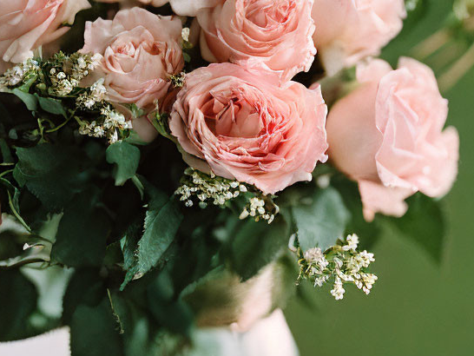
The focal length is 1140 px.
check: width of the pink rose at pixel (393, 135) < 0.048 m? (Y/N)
N
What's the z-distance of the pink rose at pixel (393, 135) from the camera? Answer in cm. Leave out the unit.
50
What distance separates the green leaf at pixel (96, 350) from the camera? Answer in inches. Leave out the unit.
21
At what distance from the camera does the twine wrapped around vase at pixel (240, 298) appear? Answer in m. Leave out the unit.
0.57
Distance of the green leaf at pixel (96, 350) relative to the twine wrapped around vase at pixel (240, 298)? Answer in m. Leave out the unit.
0.08
